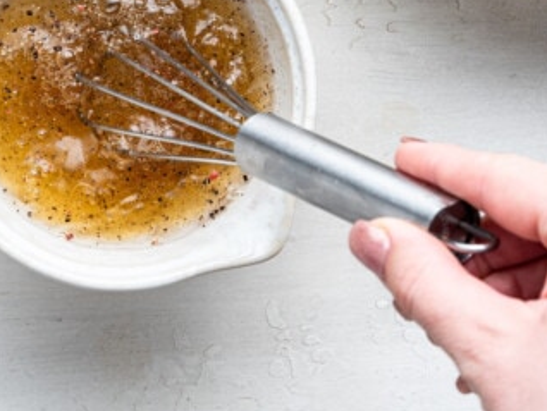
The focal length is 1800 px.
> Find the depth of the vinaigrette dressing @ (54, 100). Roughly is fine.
63 centimeters.
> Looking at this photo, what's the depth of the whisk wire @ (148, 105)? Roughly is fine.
61 centimeters.
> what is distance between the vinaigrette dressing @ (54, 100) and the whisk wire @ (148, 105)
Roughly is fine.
4 centimeters.
